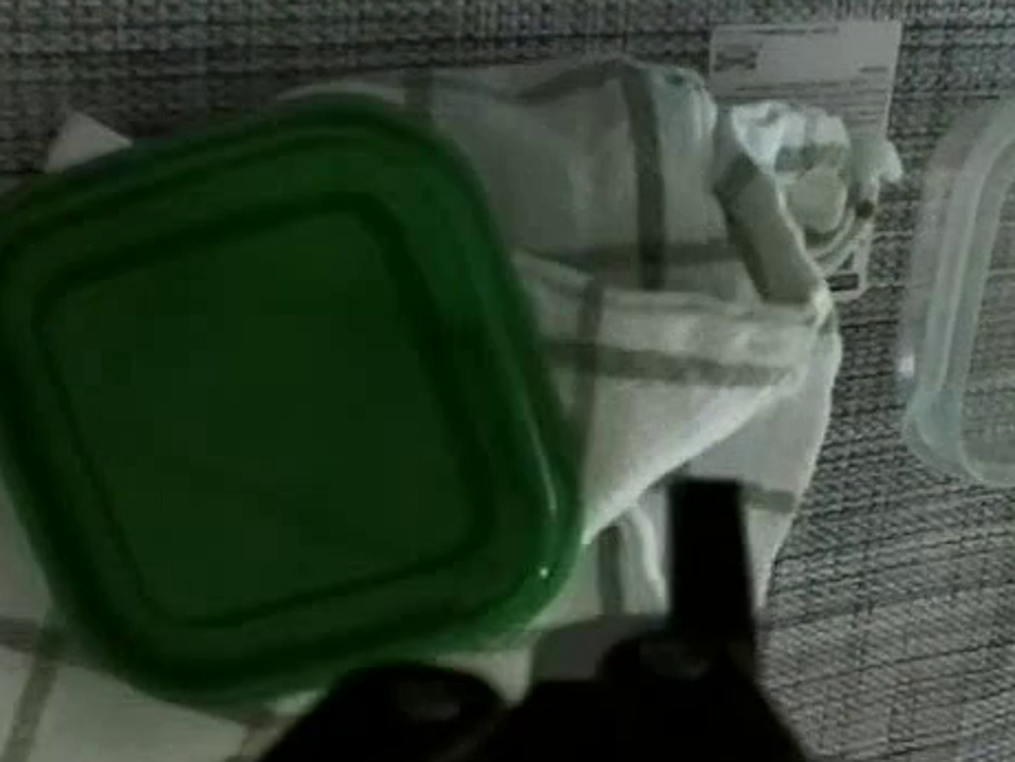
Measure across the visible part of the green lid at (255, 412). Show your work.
Physical span ~ 7.9 cm
Opposite edges: (10, 496), (534, 318)
Span in the image = sqrt((534 - 10)**2 + (496 - 318)**2) = 553 px
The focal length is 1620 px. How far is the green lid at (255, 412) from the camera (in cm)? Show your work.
Distance from the camera = focal length * physical span / span in the image = 1620 * 7.9 / 553 = 23.1 cm
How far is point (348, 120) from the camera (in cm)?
22.4
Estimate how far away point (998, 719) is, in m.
0.432
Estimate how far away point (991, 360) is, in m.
0.378
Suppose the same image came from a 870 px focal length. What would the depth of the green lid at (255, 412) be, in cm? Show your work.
Distance from the camera = focal length * physical span / span in the image = 870 * 7.9 / 553 = 12.4 cm
